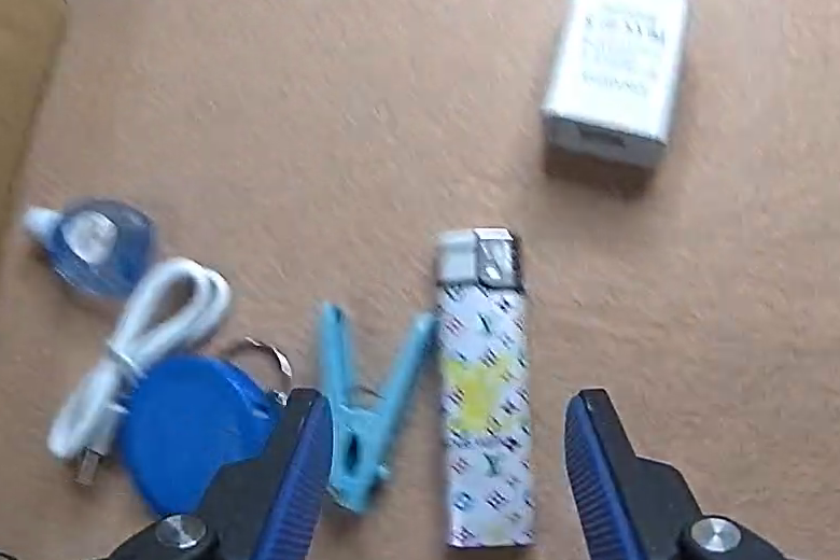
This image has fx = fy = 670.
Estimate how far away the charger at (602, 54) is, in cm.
17.8
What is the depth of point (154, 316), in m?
0.186
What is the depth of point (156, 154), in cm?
21.2
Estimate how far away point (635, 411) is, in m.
0.164
